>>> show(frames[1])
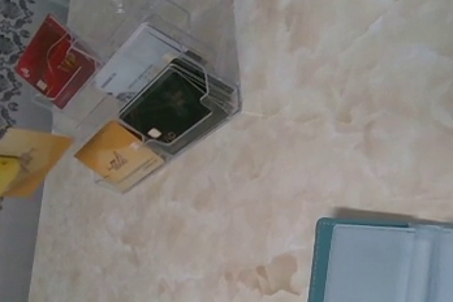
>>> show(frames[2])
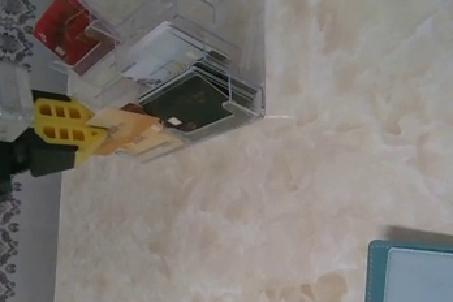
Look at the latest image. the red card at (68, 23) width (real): 2.3 inches
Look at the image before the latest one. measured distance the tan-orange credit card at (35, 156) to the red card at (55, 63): 3.8 inches
